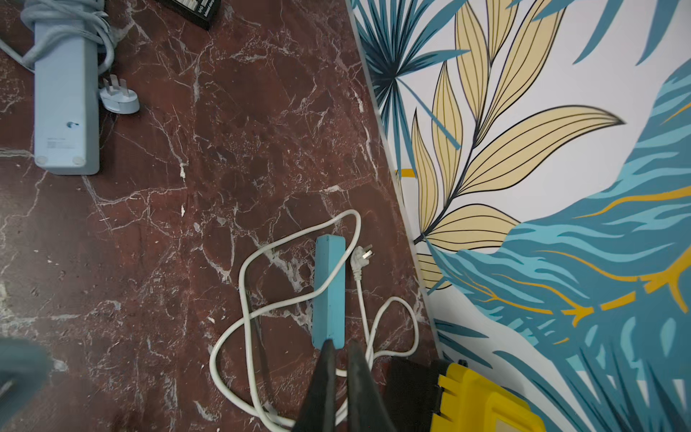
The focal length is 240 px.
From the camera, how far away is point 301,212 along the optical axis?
0.424m

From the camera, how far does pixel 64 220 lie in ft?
0.900

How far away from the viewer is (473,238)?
0.460 m

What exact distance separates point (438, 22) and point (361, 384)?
0.573 m

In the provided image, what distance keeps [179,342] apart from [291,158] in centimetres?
29.9

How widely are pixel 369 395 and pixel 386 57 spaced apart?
642mm

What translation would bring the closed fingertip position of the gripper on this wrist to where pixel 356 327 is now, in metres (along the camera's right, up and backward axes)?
(0.029, -0.139, -0.335)

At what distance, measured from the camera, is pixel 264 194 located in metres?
0.397

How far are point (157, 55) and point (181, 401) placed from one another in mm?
443

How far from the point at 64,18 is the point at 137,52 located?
0.081m

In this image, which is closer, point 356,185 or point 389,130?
point 356,185

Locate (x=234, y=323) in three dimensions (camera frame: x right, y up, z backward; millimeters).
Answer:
(-147, -143, -337)

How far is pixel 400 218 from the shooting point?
0.539 metres

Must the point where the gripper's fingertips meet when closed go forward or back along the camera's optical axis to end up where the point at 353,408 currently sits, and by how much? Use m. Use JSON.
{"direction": "back", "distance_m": 0.032}

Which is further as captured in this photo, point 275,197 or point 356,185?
point 356,185

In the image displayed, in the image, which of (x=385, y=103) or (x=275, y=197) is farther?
(x=385, y=103)

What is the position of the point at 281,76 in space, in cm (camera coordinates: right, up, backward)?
(-11.0, 24.2, -46.1)

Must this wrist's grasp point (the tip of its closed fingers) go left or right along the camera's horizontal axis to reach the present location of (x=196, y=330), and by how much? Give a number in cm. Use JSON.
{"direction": "left", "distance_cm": 18.6}

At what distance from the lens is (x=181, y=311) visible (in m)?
0.310

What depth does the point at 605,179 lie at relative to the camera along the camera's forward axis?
311 mm

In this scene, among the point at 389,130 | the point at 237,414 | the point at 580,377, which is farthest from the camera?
the point at 389,130

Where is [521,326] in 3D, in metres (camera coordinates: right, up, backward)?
(0.310, -0.181, -0.413)

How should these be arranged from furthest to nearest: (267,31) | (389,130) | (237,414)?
(389,130)
(267,31)
(237,414)

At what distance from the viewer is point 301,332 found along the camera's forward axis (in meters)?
0.380

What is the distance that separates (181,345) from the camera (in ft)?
0.995

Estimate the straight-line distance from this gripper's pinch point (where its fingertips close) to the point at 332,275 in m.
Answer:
0.266

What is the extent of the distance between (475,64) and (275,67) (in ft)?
1.174
